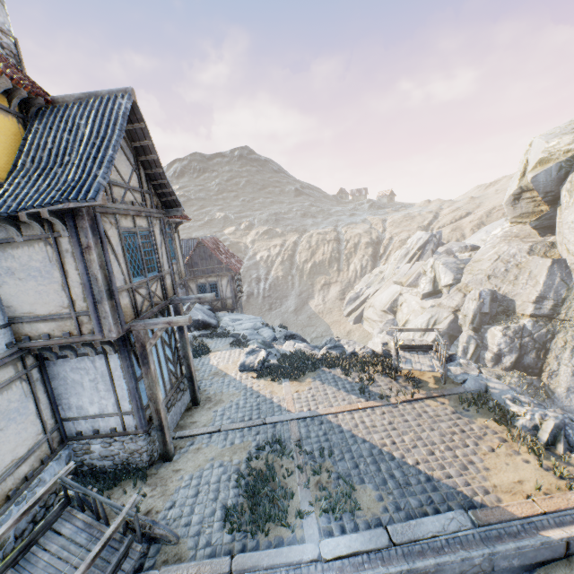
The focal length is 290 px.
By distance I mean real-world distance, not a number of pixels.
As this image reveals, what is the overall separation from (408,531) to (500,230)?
35.6 m

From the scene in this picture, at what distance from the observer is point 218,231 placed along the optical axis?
73938 millimetres

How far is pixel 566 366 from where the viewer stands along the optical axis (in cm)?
2066

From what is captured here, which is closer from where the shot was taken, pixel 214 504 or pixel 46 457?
pixel 214 504

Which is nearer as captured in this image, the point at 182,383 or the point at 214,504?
the point at 214,504

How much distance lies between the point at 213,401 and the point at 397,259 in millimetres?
37992

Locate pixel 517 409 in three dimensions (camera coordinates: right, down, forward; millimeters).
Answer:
(6644, 3536, 8289)

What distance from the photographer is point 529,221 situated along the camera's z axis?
28797 millimetres

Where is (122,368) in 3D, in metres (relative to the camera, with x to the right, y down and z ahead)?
(-4.29, 2.12, 7.49)

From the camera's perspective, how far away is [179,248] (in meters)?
14.5

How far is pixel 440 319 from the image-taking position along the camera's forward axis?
2916 cm

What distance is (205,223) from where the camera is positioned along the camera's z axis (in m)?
79.0

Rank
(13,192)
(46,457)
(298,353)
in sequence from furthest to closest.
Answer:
(298,353) > (46,457) > (13,192)

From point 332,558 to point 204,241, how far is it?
19925mm

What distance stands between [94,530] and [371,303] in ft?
124

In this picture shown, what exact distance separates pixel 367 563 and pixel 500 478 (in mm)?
3687

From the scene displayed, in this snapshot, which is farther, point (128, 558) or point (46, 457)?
point (46, 457)

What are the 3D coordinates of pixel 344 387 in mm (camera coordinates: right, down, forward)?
(2159, 3766, 10711)

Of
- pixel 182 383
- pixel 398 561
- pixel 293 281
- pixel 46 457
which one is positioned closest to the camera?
pixel 398 561

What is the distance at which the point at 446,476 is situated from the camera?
6688mm

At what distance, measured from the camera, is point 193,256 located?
22.2 metres

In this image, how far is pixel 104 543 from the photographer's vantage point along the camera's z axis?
182 inches

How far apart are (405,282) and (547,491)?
110 feet
